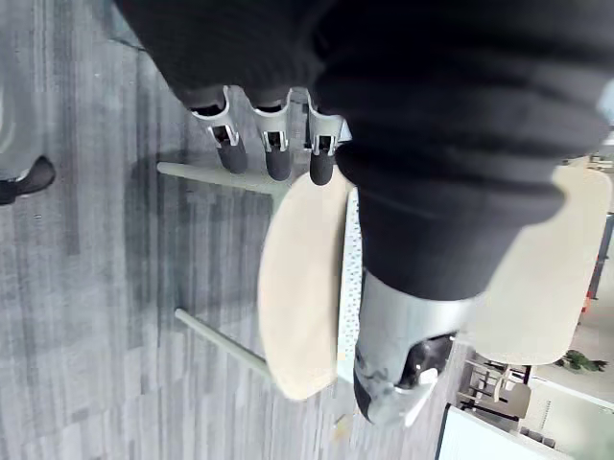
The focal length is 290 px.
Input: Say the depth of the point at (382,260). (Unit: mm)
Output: 70 millimetres
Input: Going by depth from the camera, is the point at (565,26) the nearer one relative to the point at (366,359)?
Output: Yes
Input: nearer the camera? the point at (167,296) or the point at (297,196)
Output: The point at (297,196)
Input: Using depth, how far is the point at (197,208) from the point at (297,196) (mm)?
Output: 459 millimetres
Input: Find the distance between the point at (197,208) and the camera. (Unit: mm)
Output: 737 millimetres
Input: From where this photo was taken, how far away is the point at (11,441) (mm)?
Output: 562 millimetres
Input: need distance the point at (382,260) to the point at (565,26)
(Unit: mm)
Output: 50 millimetres
